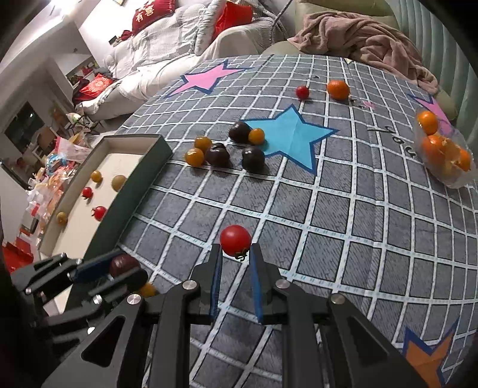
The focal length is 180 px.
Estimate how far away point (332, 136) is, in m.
0.191
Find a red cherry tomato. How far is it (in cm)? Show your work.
Position in the image: (235, 241)
Edge pixels: (228, 255), (242, 226)
Apparent size = sqrt((242 - 228)^2 + (255 - 226)^2) = 32 px
Physical size ≈ 2.1 cm
Depth = focal length * physical size / apparent size = 180 * 2.1 / 32 = 11.8 cm
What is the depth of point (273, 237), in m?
0.151
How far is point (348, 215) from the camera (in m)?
0.142
